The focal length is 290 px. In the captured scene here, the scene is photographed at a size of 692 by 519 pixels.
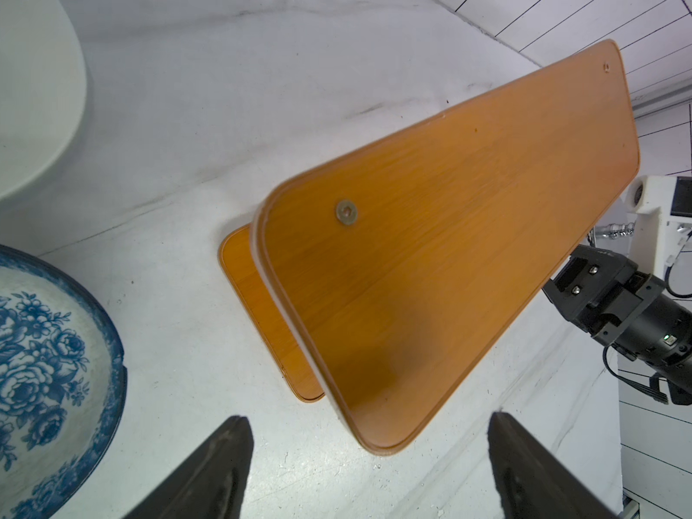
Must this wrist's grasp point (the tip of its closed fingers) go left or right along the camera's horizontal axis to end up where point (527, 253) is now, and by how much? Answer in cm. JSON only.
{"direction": "right", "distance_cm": 8.6}

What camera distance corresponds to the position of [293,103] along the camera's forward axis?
0.782 feet

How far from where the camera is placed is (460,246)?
12.1 cm

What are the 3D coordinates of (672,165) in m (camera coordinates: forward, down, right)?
(0.499, -0.162, 0.595)

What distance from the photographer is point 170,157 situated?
0.649 feet

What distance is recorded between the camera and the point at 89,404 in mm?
156

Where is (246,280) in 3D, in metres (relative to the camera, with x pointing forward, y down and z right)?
(0.209, 0.014, -0.069)

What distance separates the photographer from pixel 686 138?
48.4 centimetres

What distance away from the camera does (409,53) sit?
0.299 m

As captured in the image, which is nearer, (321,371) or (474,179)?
(321,371)

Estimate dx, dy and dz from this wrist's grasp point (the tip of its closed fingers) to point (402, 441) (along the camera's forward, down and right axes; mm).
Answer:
(9, 11, 15)

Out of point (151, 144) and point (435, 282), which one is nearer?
point (435, 282)

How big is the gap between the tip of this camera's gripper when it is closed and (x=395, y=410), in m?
0.015

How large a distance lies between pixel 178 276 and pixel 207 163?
2.96 inches

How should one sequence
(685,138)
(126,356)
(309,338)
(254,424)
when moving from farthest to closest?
(685,138), (254,424), (126,356), (309,338)

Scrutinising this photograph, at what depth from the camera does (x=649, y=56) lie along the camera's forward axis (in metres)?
0.421

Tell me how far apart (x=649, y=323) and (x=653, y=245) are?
55 mm

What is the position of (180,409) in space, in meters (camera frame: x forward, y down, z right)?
(0.195, 0.092, -0.107)

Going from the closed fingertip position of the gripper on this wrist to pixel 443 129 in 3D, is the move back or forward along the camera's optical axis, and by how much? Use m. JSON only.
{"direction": "forward", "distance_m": 0.023}

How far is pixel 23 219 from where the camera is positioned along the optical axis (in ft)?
0.541

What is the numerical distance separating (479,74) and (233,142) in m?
0.310

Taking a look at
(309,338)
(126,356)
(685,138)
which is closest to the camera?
(309,338)

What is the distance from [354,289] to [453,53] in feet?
1.149

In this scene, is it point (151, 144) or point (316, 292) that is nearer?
point (316, 292)

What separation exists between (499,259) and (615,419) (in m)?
0.615

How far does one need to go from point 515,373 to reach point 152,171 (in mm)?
427

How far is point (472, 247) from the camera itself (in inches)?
4.87
